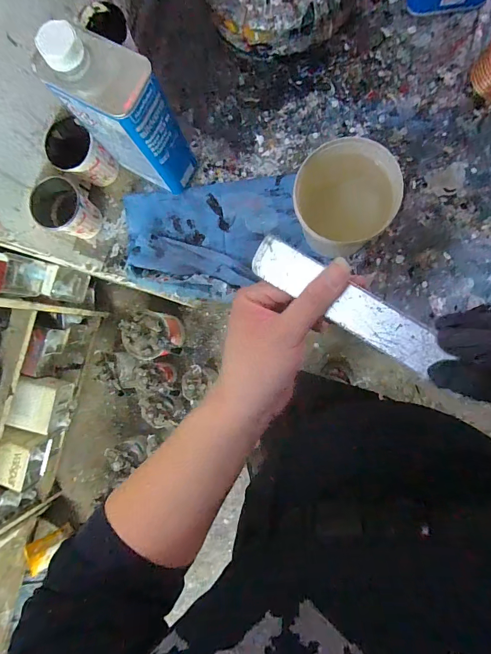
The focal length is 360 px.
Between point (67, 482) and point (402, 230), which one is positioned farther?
point (67, 482)

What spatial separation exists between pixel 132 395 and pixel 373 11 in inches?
52.19

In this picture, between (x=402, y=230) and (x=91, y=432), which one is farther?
(x=91, y=432)

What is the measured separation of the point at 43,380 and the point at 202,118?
1.058 m

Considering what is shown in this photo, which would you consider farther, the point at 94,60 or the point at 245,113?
the point at 245,113

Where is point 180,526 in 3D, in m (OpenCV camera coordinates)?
(-0.059, 0.181, 0.328)

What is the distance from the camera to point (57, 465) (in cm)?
138.1

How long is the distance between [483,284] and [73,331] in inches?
48.74

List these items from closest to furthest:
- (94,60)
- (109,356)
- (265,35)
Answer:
1. (94,60)
2. (265,35)
3. (109,356)

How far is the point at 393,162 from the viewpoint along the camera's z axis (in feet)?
1.208

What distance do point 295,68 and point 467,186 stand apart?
280 millimetres

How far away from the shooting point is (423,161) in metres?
0.474

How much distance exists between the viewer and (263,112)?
1.659 feet

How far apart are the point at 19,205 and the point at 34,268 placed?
625 millimetres

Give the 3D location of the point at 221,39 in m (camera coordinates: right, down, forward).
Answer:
(-0.034, -0.401, 0.502)

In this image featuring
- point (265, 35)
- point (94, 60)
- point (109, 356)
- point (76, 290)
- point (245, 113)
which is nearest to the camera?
point (94, 60)

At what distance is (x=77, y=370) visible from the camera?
1.363 m

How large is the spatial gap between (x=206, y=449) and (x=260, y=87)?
1.586ft

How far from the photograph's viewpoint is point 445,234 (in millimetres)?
473

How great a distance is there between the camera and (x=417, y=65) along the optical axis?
0.475 meters

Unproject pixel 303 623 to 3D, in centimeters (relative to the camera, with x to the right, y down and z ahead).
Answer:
(3.3, 16.7, 20.4)

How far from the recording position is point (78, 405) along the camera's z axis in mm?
1410

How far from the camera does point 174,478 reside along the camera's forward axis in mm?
315
